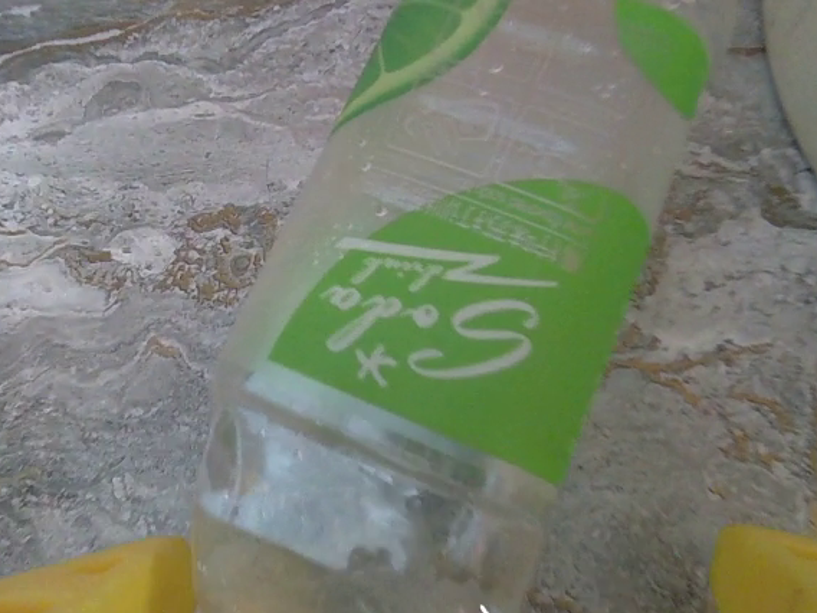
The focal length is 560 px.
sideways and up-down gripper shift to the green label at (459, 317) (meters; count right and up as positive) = 0.001, 0.044
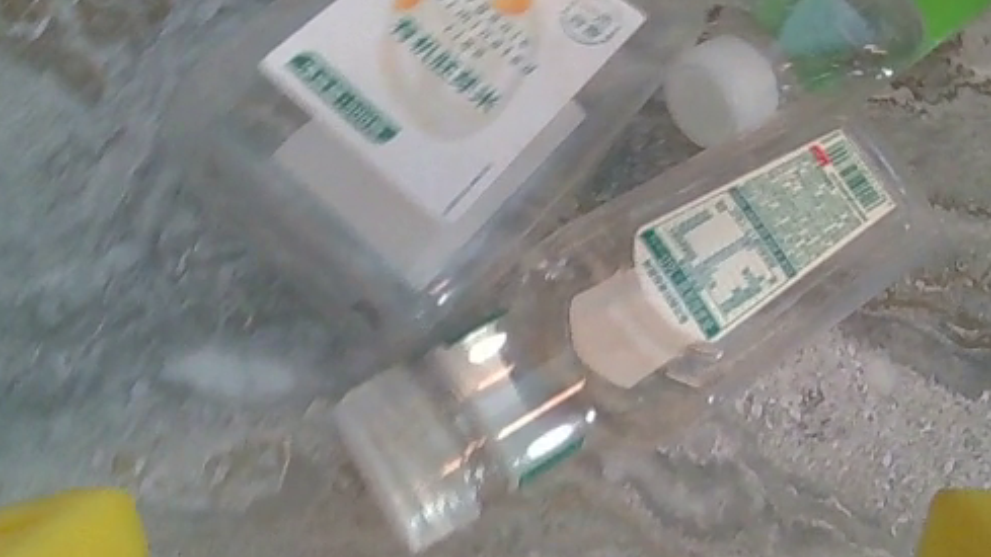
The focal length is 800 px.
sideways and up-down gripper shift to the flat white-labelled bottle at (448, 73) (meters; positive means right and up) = -0.020, 0.022
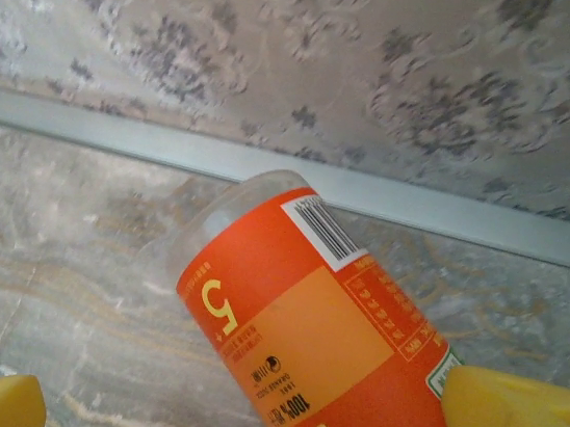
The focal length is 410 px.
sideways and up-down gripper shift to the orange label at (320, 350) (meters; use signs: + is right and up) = 0.020, 0.002
